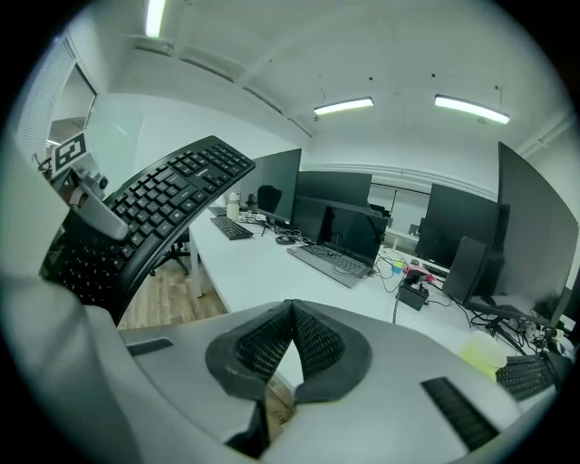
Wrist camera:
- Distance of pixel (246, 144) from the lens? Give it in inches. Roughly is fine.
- The camera is 106in from pixel (246, 144).
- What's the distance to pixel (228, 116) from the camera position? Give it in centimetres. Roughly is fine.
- The depth is 221cm.
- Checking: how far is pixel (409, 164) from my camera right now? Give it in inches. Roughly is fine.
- The depth is 90in.
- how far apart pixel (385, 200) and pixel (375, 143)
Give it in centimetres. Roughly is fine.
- Roughly 148cm in a straight line.
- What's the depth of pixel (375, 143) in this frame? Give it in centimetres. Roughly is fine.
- Roughly 271cm from the viewpoint.
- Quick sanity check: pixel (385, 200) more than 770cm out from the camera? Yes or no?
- no
